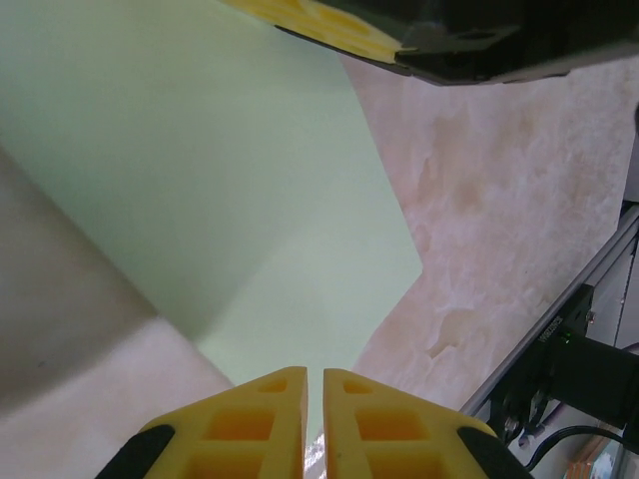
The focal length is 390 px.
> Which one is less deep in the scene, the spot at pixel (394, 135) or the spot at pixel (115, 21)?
The spot at pixel (115, 21)
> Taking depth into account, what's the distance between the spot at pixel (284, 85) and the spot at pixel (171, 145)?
39 mm
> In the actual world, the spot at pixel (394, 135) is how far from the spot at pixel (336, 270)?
58 mm
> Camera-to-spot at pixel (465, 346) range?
249 mm
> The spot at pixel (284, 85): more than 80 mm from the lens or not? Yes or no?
Yes
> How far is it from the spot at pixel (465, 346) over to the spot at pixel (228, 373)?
175 mm
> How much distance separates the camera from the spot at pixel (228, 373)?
128 mm
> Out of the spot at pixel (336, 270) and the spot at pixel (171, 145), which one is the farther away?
The spot at pixel (336, 270)
